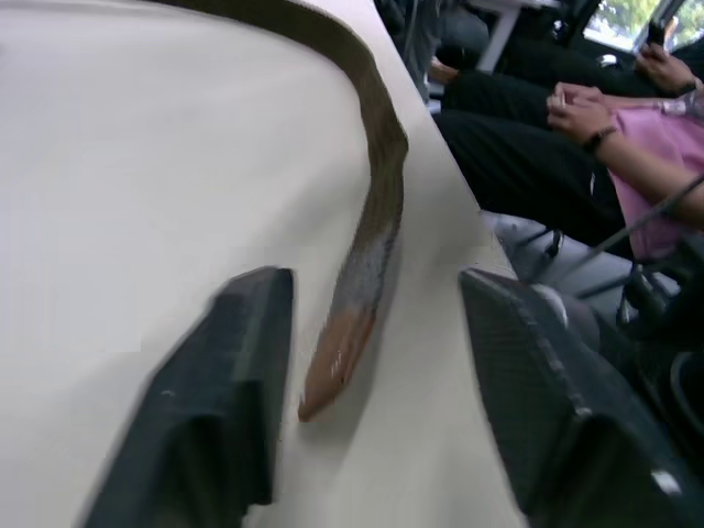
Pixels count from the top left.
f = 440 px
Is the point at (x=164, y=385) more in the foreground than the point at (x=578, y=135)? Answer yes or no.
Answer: yes
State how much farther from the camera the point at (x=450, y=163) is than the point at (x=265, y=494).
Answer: 20.0 centimetres
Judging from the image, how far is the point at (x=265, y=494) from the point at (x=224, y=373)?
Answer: 2.2 centimetres
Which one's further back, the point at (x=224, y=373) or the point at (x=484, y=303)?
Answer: the point at (x=484, y=303)
